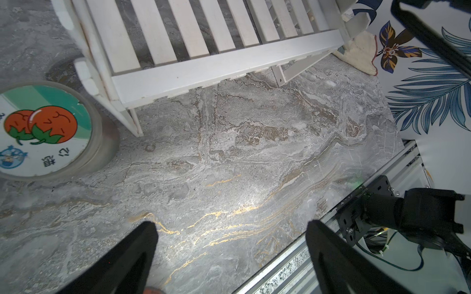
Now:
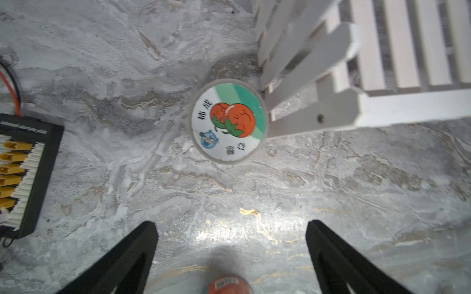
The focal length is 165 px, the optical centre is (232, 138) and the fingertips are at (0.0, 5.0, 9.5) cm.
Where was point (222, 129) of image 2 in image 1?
[30, 140]
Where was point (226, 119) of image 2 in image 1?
[33, 128]
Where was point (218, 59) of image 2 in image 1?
[53, 64]
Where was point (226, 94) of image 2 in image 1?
[25, 100]
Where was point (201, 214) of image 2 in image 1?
[77, 244]
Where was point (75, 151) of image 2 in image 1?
out of view
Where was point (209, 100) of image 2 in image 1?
[0, 111]
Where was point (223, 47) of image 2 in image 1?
[56, 50]
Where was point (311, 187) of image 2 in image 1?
[199, 167]
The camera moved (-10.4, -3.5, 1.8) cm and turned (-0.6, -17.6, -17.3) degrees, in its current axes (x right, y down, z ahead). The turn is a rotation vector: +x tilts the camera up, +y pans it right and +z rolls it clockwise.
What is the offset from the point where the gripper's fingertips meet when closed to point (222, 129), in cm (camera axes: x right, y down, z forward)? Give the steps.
Same point in image 1: (30, 140)
Lens distortion: small
Without the rotation = (30, 140) rotated by (0.6, 17.6, 17.3) degrees = (130, 99)
Shift in x = 130 - 222 = -92 px
Pixels from centre = 130 - 232 = -102 px
Depth = (focal length * move right - pixels from centre * move ahead) / shift = (165 * (-10.4) - (-102) * 1.8) / (-92) = (-1716 - (-183.6)) / (-92) = -1532.4 / (-92) = 16.7 cm
Right of the camera = (x - centre x) * depth / focal length = (222 - 232) * 16.7 / 165 = -1.0 cm
Down from the camera = (y - centre y) * depth / focal length = (129 - 138) * 16.7 / 165 = -0.9 cm
From the fingertips = (right, down, depth) - fingertips = (-1.0, -0.9, 16.7) - (0.0, 5.0, 9.5) = (-1.0, -5.9, 7.2) cm
Would the fingertips close on that exact spot? no
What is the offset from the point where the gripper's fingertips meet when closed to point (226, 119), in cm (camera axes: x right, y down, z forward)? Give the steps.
Same point in image 1: (33, 128)
Lens distortion: small
Without the rotation = (33, 128) rotated by (0.6, 17.6, 17.3) degrees = (134, 90)
Shift in x = 134 - 226 = -92 px
Pixels from centre = 134 - 232 = -98 px
Depth = (focal length * move right - pixels from centre * move ahead) / shift = (165 * (-10.4) - (-98) * 1.8) / (-92) = (-1716 - (-176.4)) / (-92) = -1539.6 / (-92) = 16.7 cm
Right of the camera ~ -0.6 cm
Down from the camera ~ -1.7 cm
From the fingertips = (right, down, depth) - fingertips = (-0.6, -1.7, 16.7) - (0.0, 5.0, 9.5) = (-0.6, -6.7, 7.2) cm
Would the fingertips close on that exact spot? no
